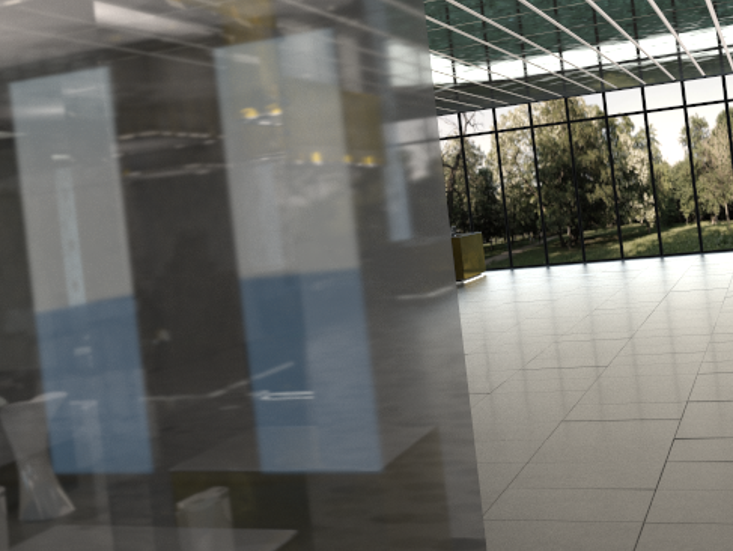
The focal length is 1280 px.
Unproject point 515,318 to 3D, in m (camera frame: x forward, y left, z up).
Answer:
(29.68, -2.97, -0.90)

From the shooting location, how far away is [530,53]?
3247 centimetres

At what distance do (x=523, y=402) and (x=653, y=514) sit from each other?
632 centimetres

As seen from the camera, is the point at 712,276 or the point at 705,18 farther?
the point at 712,276

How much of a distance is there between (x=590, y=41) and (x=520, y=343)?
9948mm

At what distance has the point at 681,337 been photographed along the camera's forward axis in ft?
77.1

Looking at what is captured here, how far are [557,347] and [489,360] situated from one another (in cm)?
169

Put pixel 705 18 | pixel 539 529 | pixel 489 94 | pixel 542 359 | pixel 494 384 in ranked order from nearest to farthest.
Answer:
pixel 539 529 → pixel 494 384 → pixel 542 359 → pixel 705 18 → pixel 489 94

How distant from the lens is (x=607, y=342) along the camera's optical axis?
23.7 metres

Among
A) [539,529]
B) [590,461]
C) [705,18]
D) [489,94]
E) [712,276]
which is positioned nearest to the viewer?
[539,529]

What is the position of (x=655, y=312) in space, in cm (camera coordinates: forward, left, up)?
(2843, -544, -71)

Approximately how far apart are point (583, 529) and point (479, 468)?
8.66 feet

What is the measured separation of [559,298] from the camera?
112 ft

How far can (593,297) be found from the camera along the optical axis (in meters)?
33.6

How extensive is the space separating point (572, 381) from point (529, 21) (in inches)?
382

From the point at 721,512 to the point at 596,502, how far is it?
970 millimetres

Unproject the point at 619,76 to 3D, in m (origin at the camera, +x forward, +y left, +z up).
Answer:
(42.80, -7.28, 6.10)

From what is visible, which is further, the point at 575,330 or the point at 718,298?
the point at 718,298

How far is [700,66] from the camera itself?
43430 mm

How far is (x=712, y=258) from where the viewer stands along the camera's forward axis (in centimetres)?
4540

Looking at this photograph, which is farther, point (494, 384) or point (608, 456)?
point (494, 384)

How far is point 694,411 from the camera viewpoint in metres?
16.0

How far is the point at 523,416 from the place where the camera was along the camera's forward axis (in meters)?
16.4
